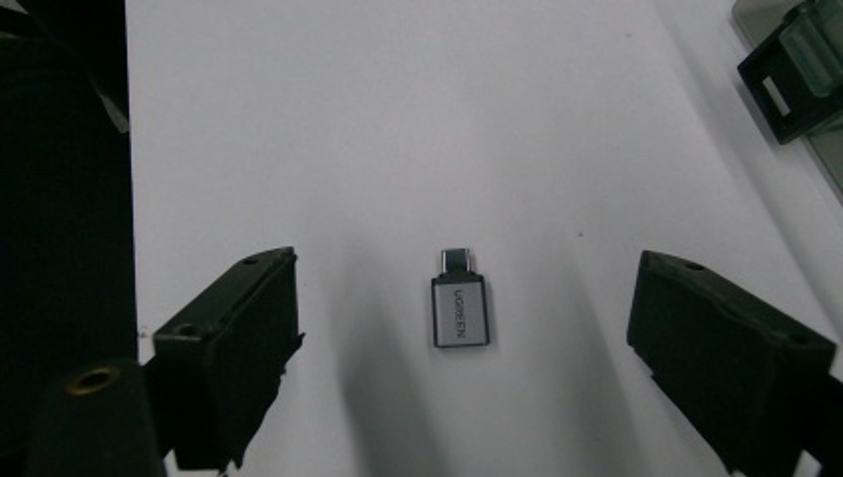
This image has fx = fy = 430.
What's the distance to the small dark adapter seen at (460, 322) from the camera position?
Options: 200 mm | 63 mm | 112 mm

112 mm

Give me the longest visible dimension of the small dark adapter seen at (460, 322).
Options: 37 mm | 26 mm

26 mm

